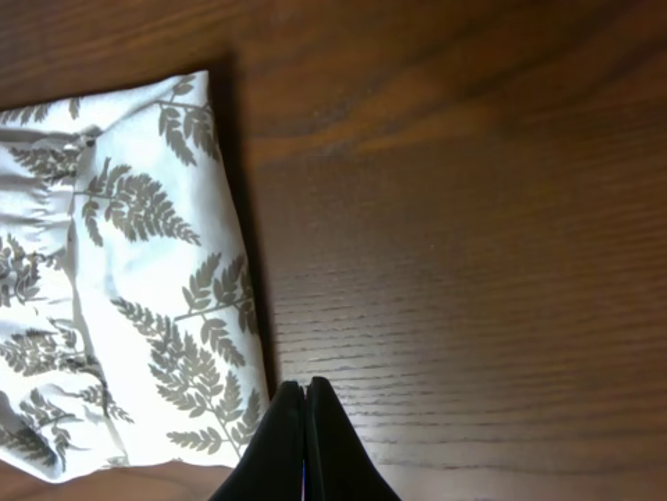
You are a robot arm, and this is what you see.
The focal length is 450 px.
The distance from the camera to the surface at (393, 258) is 22.2 cm.
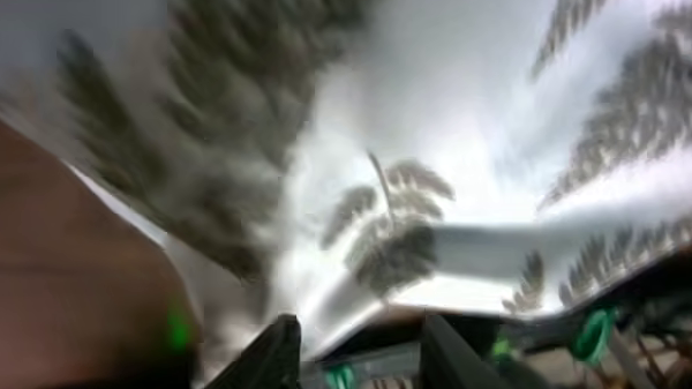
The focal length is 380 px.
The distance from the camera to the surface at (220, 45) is 14.4 cm.
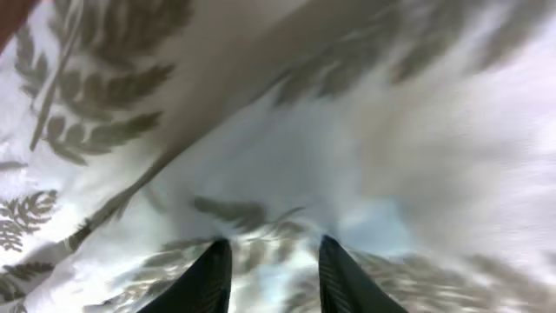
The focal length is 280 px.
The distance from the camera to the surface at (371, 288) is 6.2 cm.
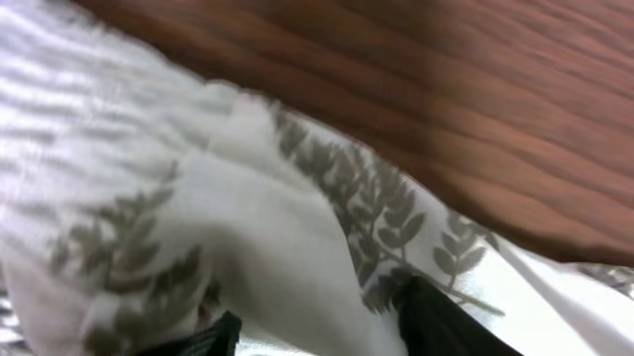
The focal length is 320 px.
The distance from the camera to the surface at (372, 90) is 9.9 cm.
